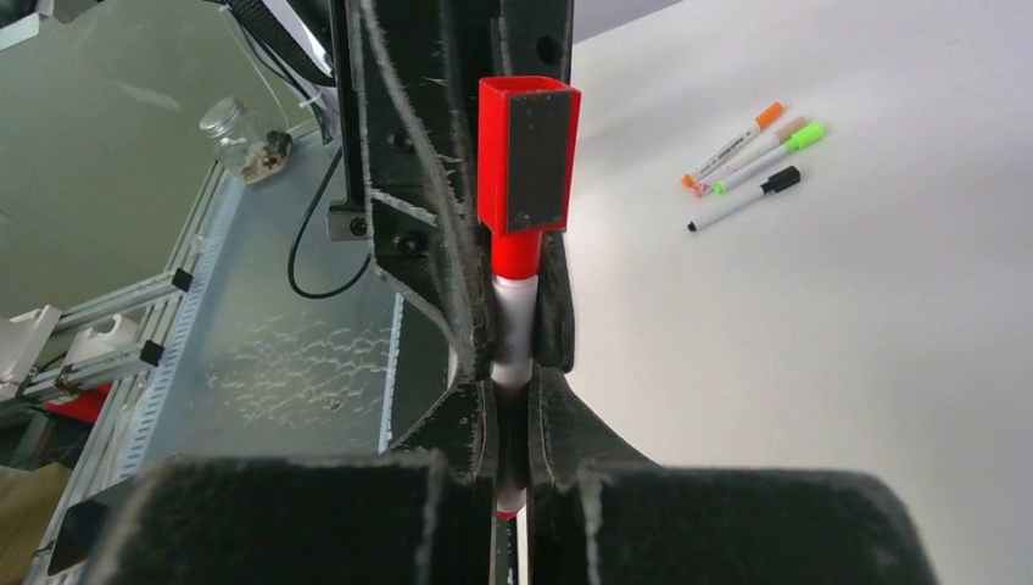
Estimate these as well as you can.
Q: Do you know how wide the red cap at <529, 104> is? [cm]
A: roughly 1.6 cm
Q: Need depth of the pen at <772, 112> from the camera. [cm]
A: roughly 50.5 cm
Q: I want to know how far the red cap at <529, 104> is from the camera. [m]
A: roughly 0.084 m
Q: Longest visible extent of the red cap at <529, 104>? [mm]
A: roughly 34 mm
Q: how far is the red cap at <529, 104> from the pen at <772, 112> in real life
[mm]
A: roughly 507 mm
